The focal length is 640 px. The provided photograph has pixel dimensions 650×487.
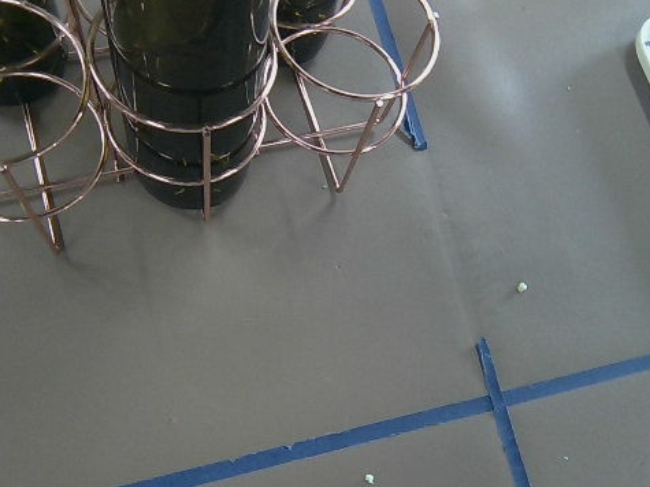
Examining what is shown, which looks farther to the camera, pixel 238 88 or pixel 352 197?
pixel 352 197

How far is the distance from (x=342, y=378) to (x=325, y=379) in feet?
0.036

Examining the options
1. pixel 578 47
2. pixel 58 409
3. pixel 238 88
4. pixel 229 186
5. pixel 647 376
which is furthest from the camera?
pixel 578 47

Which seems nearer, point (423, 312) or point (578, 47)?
point (423, 312)

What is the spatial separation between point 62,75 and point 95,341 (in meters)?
0.170

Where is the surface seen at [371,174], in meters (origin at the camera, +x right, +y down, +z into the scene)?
(0.031, -0.046, 0.431)

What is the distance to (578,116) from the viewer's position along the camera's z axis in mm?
481

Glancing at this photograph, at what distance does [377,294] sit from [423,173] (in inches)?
3.74

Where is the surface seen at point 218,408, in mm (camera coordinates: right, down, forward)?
(-61, 94, 360)

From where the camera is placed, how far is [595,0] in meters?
0.525

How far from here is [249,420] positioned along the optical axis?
0.361 metres

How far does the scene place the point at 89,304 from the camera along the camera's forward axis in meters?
0.366

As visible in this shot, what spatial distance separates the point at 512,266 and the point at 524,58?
0.558 ft

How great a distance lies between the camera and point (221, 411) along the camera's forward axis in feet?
1.181

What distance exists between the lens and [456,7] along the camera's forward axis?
1.619 feet

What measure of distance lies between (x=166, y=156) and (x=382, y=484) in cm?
22.1

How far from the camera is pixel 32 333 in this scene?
1.163ft

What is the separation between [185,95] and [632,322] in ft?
1.081

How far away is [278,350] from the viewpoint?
37.8cm

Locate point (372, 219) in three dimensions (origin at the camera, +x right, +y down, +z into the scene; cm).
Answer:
(3.1, -1.6, 42.0)

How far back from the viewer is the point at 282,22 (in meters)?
0.399

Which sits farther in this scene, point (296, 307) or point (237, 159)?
point (296, 307)

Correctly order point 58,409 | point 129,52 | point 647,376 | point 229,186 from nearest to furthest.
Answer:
point 129,52 → point 58,409 → point 229,186 → point 647,376
